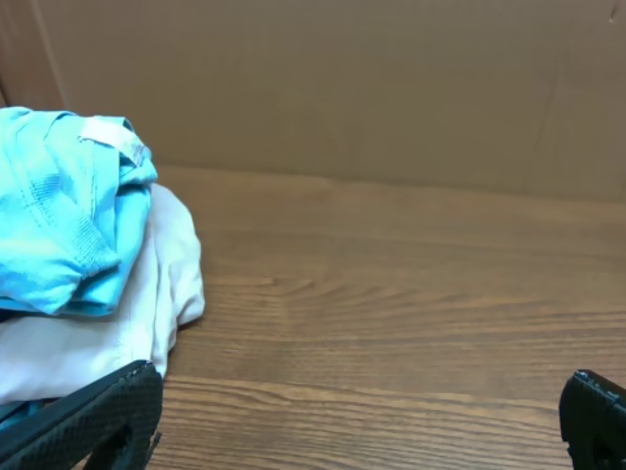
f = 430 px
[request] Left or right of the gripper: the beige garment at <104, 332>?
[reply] left
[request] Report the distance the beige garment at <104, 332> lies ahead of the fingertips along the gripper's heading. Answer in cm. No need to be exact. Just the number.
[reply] 14
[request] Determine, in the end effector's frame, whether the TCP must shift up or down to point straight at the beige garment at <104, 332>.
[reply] down
